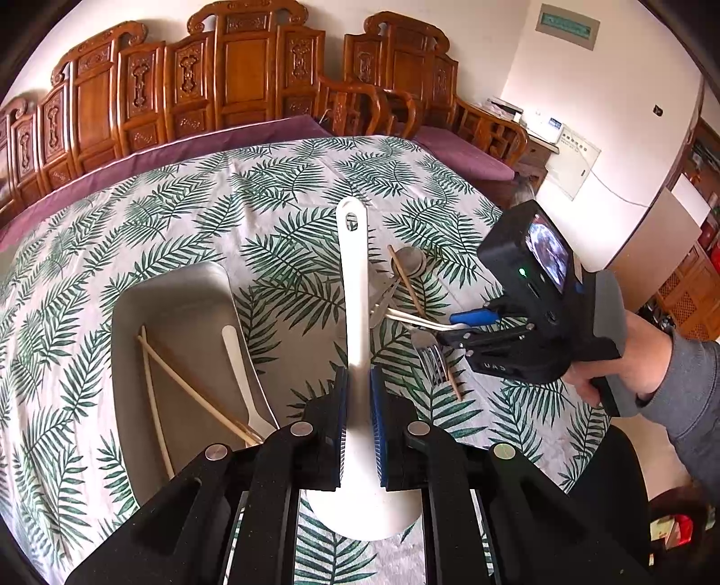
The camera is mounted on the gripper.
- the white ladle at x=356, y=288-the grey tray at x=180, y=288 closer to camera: The white ladle
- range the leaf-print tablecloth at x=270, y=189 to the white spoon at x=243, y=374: 31.9 cm
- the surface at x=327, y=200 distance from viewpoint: 41.3 cm
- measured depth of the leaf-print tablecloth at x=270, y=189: 41.3 cm
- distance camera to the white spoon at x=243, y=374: 22.2 cm
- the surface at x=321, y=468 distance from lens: 6.9 cm
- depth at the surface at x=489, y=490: 5.8 cm
